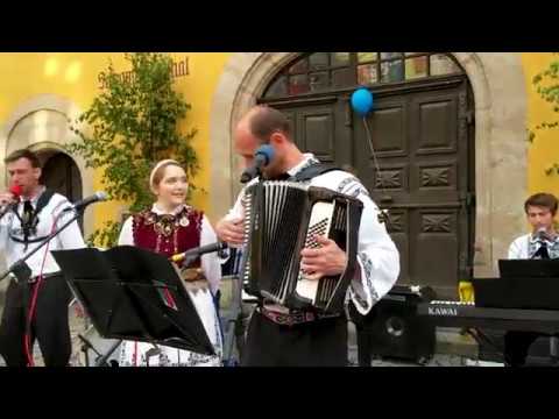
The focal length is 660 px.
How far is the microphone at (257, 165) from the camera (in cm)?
234.8
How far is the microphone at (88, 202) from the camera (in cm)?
363.9
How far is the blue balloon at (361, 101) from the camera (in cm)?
700.2
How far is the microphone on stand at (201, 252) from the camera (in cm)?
287.3
